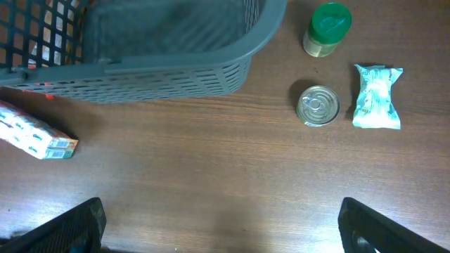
**how wide would u say the tin can is
(Unit: cm) A rough figure will do.**
8 cm wide.

**Next, the distance between the green-lidded jar at [324, 29] and the pale green packet at [376, 97]. (Unit: cm) A rough figure will do.**
Somewhere around 16 cm.

